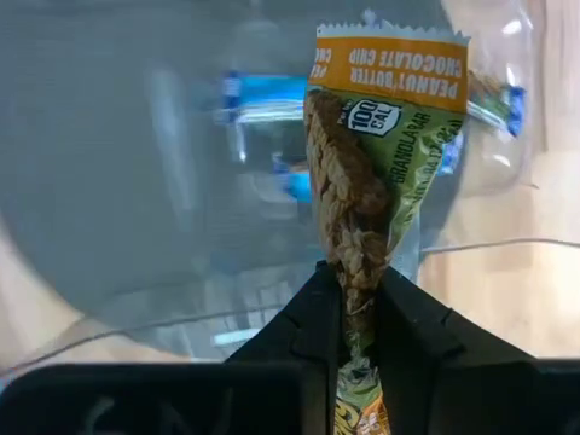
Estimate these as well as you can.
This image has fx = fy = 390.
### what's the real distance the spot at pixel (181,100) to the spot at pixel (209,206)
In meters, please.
0.081 m

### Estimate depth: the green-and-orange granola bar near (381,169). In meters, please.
0.087 m

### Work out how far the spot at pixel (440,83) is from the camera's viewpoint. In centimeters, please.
8.3 cm

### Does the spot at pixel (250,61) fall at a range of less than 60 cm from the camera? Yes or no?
yes

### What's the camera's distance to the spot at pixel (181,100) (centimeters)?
29.7 cm

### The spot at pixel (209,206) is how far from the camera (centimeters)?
31.6 cm

